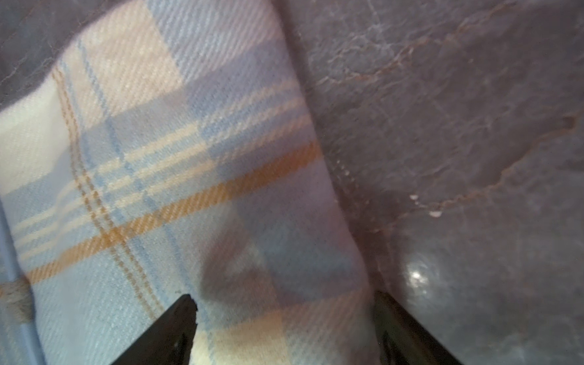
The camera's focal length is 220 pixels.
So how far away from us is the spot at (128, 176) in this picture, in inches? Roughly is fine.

4in

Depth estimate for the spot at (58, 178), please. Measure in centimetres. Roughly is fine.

11cm

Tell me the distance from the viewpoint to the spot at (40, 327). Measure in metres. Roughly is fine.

0.12m

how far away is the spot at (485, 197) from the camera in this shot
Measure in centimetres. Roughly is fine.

10cm

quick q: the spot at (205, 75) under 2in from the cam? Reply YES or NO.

NO

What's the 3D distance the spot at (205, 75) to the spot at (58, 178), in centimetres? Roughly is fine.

9cm

